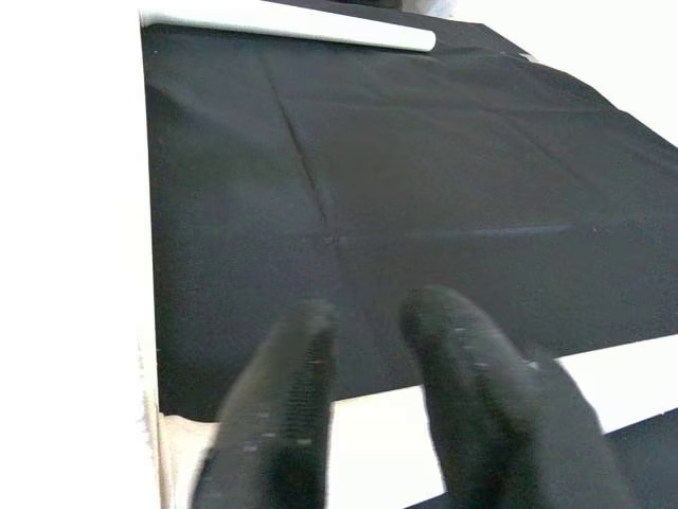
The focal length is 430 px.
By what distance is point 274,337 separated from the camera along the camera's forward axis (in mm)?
80

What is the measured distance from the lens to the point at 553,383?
65 mm

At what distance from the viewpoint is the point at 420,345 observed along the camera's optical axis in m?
0.08

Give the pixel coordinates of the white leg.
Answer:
(624, 378)

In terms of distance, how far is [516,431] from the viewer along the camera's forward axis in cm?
5.8

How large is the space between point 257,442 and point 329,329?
0.03 m

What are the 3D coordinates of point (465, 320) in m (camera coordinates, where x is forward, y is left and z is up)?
(0.078, -0.021, -0.012)

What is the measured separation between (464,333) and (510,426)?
18mm

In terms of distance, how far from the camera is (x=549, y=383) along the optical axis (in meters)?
0.07

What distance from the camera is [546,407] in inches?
2.38

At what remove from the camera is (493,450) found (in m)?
0.06

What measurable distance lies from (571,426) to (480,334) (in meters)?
0.02

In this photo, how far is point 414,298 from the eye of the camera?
0.09 m

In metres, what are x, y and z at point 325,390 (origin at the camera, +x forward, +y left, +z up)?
(0.073, 0.004, -0.023)

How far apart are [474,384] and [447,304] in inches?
0.81
